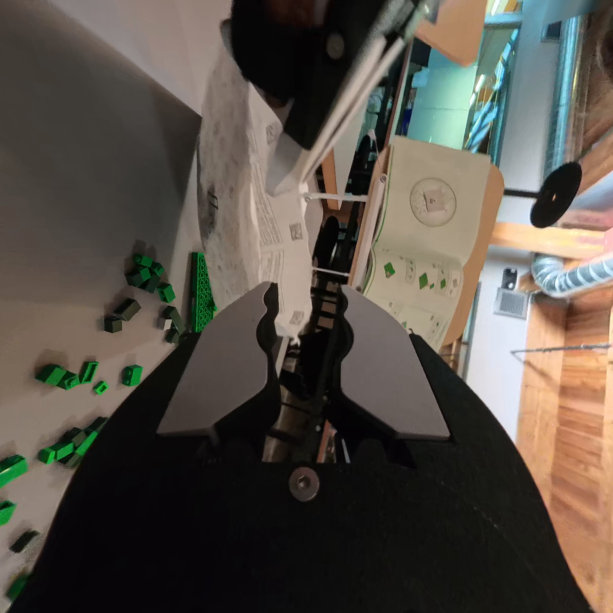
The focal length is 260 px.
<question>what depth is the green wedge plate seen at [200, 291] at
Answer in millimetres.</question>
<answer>284</answer>
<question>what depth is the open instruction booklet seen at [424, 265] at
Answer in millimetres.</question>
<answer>452</answer>
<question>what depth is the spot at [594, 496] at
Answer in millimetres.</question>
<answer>2536</answer>
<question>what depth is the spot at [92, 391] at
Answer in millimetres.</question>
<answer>199</answer>
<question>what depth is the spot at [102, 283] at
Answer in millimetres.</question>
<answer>188</answer>
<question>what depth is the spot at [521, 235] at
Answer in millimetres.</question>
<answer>2539</answer>
